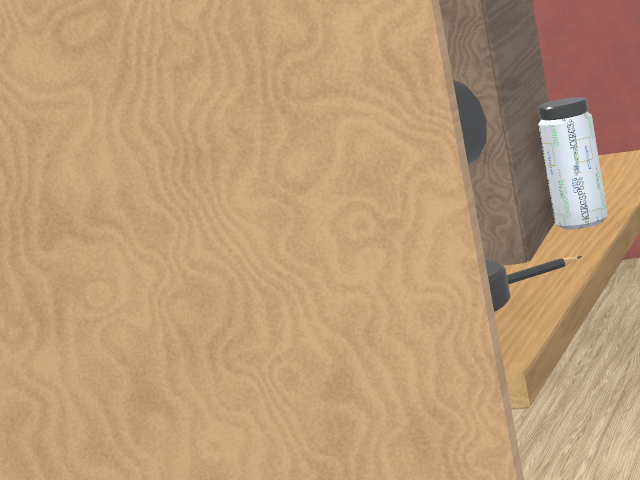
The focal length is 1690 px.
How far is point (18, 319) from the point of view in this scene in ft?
4.648

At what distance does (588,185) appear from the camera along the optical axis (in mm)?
1891

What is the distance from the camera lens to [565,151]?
188.3 cm

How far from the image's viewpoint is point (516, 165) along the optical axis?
179.1 centimetres

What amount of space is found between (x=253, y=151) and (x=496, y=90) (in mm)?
515

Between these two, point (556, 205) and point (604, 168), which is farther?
point (604, 168)

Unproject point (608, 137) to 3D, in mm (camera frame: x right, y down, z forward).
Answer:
(812, -289, 4745)

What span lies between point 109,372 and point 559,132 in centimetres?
69.1

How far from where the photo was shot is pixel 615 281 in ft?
15.075

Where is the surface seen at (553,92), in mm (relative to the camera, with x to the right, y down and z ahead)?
(658, -416, 4750)

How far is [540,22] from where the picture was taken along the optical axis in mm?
4713

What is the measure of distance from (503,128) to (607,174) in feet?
1.512

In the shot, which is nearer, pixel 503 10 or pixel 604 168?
pixel 503 10

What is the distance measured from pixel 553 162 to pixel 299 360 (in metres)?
0.647

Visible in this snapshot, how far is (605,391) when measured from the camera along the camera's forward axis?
3.681 m

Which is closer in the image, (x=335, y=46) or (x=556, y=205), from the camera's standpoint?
(x=335, y=46)

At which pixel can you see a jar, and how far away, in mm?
(572, 163), 1884 mm

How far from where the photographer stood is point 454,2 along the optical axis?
68.77 inches
